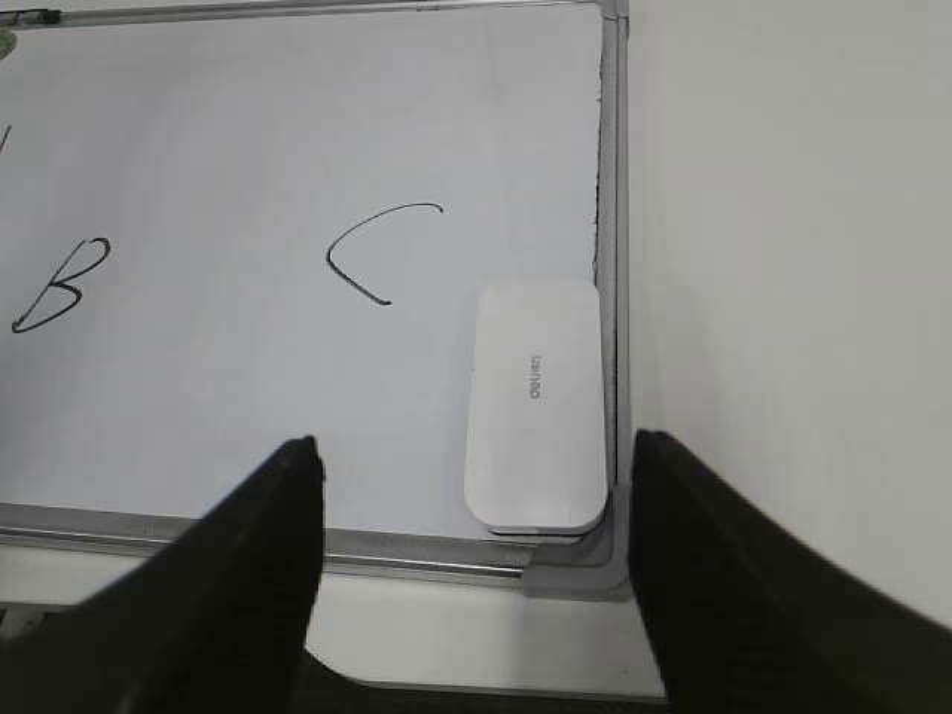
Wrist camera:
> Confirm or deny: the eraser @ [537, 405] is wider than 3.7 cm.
yes
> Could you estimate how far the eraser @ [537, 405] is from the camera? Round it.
It's 33 cm away.
